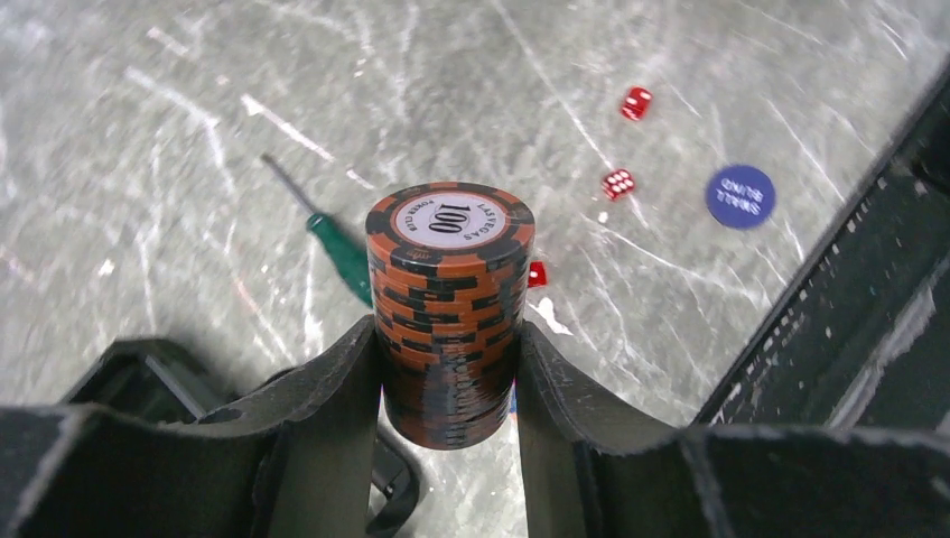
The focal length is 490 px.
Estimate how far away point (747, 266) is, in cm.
34.6
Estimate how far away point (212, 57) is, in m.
0.407
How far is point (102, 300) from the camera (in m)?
0.389
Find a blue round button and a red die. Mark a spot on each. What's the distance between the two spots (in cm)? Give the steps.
Blue round button: pixel (741, 191), depth ≈ 34.9 cm
Red die: pixel (638, 100), depth ≈ 35.3 cm
Offset in the image plane ≈ 10.0 cm
Depth offset = 35.3 - 34.9 = 0.4 cm
Total distance = √(offset in the image plane² + depth offset²) = √(10.0² + 0.4²) = 10.0 cm
